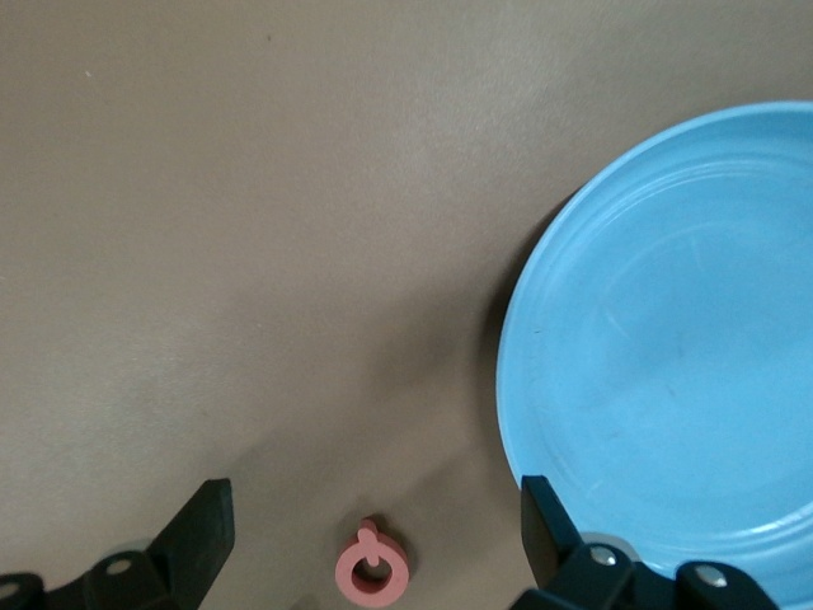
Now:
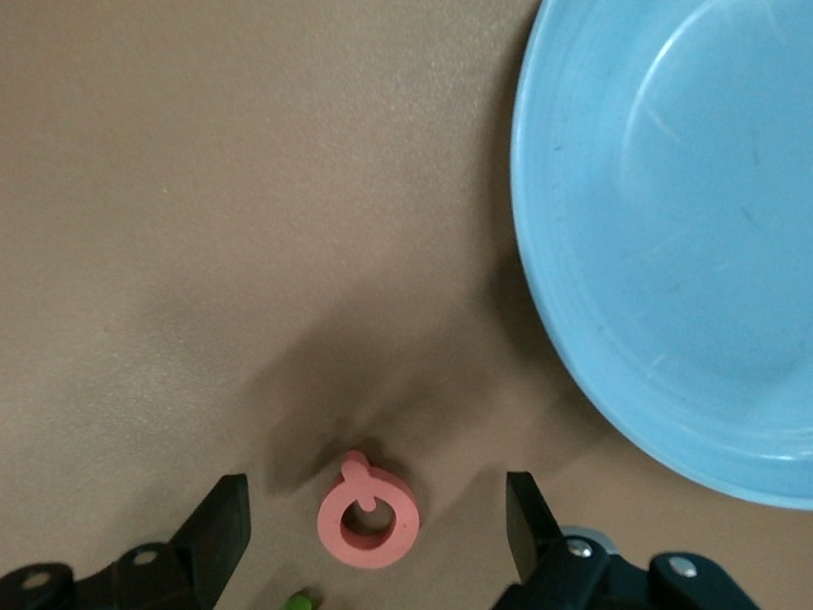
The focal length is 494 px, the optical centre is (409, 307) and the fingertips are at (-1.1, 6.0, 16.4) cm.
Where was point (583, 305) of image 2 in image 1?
[543, 441]
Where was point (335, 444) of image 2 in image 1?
[356, 513]
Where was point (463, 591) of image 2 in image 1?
out of view
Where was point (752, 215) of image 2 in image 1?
[675, 392]
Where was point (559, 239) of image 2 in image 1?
[531, 394]
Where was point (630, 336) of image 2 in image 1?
[577, 465]
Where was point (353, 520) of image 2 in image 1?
[361, 570]
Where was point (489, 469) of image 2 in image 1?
[464, 545]
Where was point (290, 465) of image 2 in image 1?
[320, 523]
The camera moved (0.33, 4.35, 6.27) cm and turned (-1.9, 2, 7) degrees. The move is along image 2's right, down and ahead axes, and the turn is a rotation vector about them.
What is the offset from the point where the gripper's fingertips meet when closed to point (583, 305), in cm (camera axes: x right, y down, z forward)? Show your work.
Same point in image 1: (543, 441)
Lens distortion: small
Without the rotation = (543, 441) rotated by (1.9, -2, -7) degrees = (538, 407)
Disparity in y = 407 − 305 = 102 px
Pixels from centre = 407 − 307 = 100 px
Depth = (focal length × move down − pixels from centre × move ahead) ÷ disparity = (494 × 4.35 − 100 × 6.27) ÷ 102 = (2148.9 − 627) ÷ 102 = 1521.9 ÷ 102 = 14.9 cm
Right of the camera = (x − centre x) × depth ÷ focal length = (583 − 409) × 14.9 ÷ 494 = 5.2 cm
Down from the camera = (y − centre y) × depth ÷ focal length = (305 − 307) × 14.9 ÷ 494 = -0.1 cm
From the fingertips = (right, down, depth) − fingertips = (5.2, -0.1, 14.9) − (-1.1, 6.0, 16.4) = (6.3, -6.1, -1.5) cm
Between the fingers? no
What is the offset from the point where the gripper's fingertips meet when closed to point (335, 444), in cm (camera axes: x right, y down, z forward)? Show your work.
Same point in image 1: (356, 513)
Lens distortion: small
Without the rotation = (356, 513) rotated by (1.9, -2, -7) degrees = (364, 501)
Disparity in y = 501 − 444 = 57 px
Pixels from centre = 501 − 307 = 194 px
Depth = (focal length × move down − pixels from centre × move ahead) ÷ disparity = (494 × 4.35 − 194 × 6.27) ÷ 57 = (2148.9 − 1216.38) ÷ 57 = 932.52 ÷ 57 = 16.4 cm
Right of the camera = (x − centre x) × depth ÷ focal length = (335 − 409) × 16.4 ÷ 494 = -2.5 cm
Down from the camera = (y − centre y) × depth ÷ focal length = (444 − 307) × 16.4 ÷ 494 = 4.5 cm
From the fingertips = (right, down, depth) − fingertips = (-2.5, 4.5, 16.4) − (-1.1, 6.0, 16.4) = (-1.4, -1.5, 0.0) cm
Between the fingers? maybe
